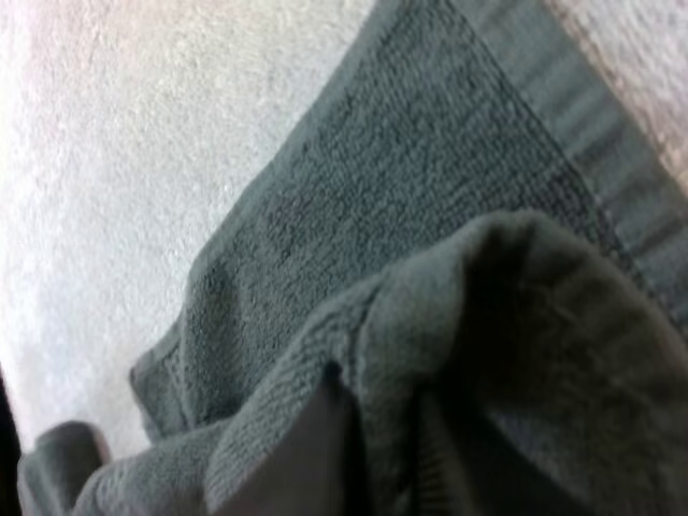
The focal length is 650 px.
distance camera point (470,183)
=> I'd say 131mm.
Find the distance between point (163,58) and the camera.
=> It's roughly 265mm from the lens.
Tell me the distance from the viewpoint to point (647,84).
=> It's roughly 124mm from the lens.
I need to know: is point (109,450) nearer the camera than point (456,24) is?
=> No
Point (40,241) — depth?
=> About 440mm.
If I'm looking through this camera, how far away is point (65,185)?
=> It's 384mm away.
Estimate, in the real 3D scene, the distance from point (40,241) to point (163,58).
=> Roughly 229mm in a straight line.
